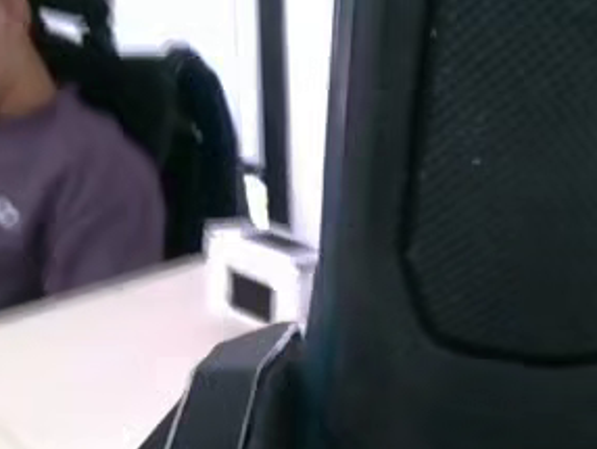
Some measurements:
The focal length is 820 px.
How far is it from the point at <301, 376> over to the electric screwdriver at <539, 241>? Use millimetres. 31 millimetres
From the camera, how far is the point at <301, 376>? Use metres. 0.084 metres
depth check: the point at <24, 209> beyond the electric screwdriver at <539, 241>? Yes
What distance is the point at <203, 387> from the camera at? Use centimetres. 7.9 centimetres
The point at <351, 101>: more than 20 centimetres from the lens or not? No
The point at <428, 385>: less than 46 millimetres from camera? No
